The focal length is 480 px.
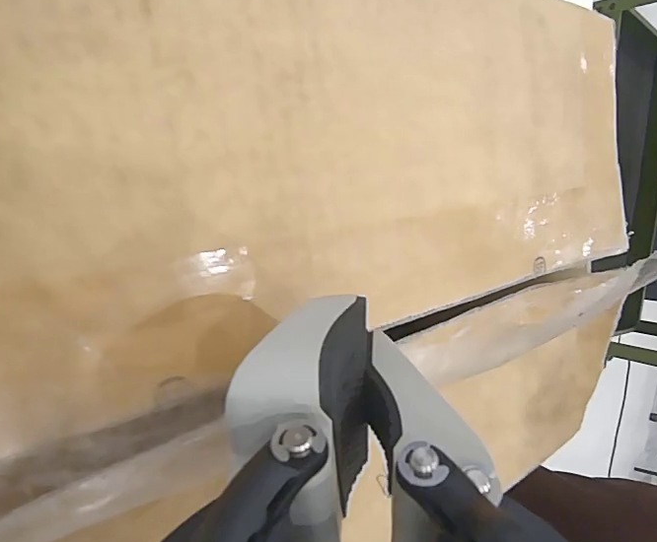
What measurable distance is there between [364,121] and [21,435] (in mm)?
122

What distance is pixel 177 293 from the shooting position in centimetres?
11.8

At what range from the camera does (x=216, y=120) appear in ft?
0.404

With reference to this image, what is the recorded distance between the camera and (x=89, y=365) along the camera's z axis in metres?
0.106

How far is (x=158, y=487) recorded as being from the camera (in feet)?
0.378

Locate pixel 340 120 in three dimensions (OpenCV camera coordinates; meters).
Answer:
(0.004, -0.044, 0.145)

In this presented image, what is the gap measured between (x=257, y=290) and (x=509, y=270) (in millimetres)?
116

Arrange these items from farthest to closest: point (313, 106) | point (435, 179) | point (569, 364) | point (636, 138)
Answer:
point (636, 138) > point (569, 364) > point (435, 179) > point (313, 106)

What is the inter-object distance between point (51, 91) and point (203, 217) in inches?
1.54

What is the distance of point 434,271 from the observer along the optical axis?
0.170 m

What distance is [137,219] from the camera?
11.2 centimetres

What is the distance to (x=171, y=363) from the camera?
11.7 cm

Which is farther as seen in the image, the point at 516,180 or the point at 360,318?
the point at 516,180

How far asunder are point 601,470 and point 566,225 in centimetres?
265.3

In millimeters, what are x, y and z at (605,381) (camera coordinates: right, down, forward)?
(1351, 530, 2136)

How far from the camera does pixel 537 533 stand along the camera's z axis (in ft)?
0.225

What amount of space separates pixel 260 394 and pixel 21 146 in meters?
0.069

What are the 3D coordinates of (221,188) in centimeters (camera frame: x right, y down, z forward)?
(-2.7, -2.0, 12.4)

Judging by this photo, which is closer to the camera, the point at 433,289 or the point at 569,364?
the point at 433,289

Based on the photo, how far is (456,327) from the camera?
0.182 meters

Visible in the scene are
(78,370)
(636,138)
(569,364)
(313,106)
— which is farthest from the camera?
(636,138)

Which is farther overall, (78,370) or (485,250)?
(485,250)

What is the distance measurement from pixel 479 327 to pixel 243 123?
12.0 cm
